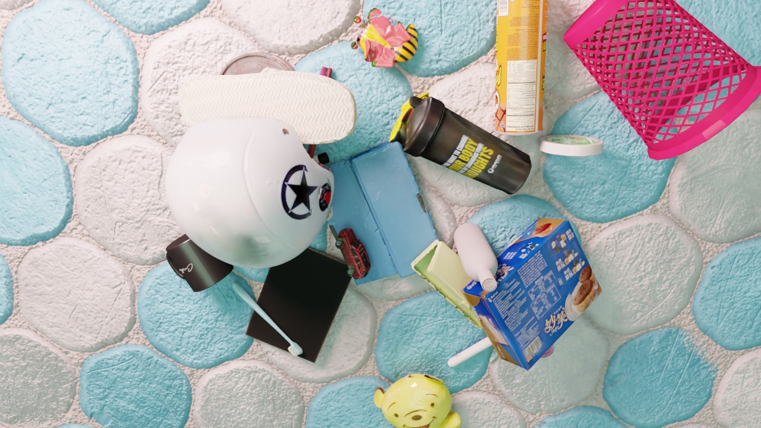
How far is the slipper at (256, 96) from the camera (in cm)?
81.6
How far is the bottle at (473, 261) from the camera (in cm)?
86.3
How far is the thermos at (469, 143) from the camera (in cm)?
86.2
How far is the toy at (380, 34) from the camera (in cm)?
83.4
